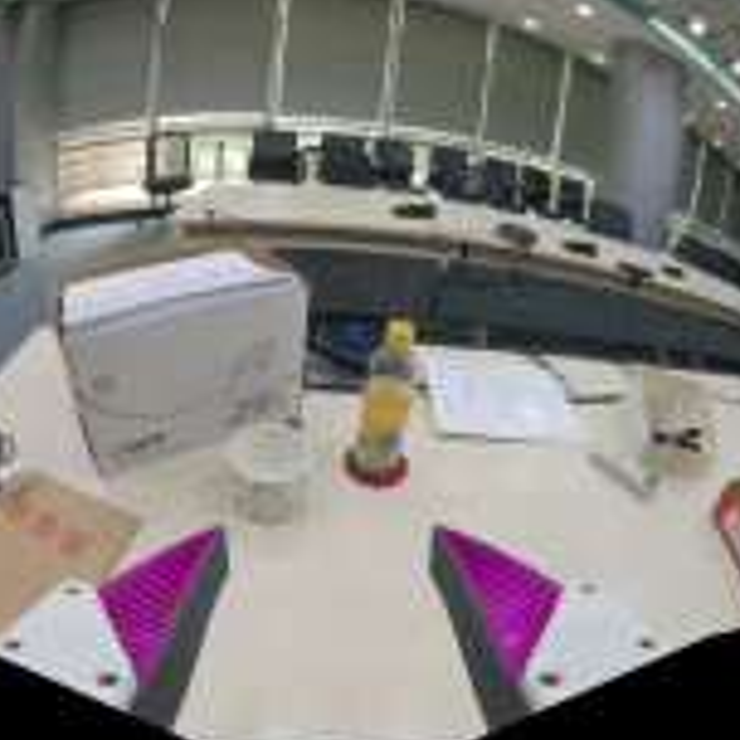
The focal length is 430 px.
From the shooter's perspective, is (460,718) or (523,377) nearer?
(460,718)

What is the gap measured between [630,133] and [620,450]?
14.572 feet

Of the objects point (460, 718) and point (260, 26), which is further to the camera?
point (260, 26)

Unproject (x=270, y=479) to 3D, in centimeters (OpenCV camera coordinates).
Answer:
(-10.4, 11.6, 43.3)

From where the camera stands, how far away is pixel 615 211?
3.056 meters

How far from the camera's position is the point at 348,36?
385.4cm

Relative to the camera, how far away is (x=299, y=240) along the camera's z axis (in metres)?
1.702

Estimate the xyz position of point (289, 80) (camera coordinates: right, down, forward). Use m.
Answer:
(-0.841, -3.341, 4.000)

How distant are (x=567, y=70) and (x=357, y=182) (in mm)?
4065

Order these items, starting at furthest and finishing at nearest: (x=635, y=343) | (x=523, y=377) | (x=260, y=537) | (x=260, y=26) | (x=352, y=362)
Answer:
1. (x=260, y=26)
2. (x=635, y=343)
3. (x=523, y=377)
4. (x=352, y=362)
5. (x=260, y=537)

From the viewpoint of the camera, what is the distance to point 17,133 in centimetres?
245.5

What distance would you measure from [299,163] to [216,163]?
93.3 cm

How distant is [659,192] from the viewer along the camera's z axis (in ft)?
11.337

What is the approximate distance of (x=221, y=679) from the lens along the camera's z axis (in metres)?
0.306

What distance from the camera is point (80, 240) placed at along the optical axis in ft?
11.327

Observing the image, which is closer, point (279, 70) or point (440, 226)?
point (440, 226)

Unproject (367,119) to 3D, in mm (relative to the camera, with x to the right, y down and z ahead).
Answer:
(33, -3044, 4538)

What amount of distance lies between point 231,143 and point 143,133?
1062 mm

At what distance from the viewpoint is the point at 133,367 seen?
0.426 m

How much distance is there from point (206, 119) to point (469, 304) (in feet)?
12.484

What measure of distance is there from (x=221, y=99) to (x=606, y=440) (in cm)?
496.9

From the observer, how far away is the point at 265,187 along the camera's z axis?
2248 millimetres

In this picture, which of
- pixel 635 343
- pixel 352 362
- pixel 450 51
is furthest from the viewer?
pixel 450 51
